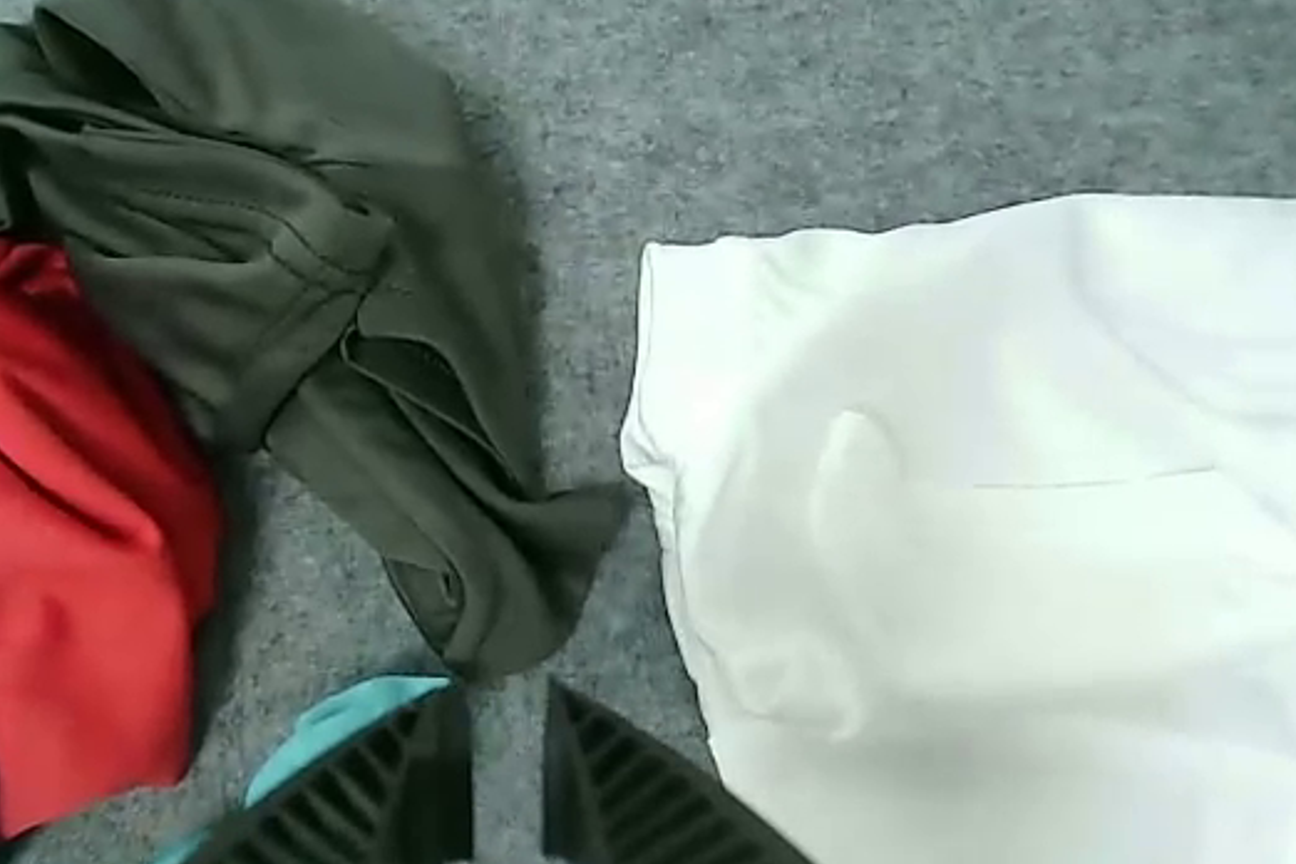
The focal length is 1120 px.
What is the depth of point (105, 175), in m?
0.250
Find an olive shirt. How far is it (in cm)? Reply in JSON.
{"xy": [256, 182], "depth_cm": 24.0}
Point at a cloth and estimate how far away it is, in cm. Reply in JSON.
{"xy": [21, 435], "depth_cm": 24.5}
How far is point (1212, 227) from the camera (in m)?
0.295
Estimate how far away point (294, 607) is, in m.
0.291
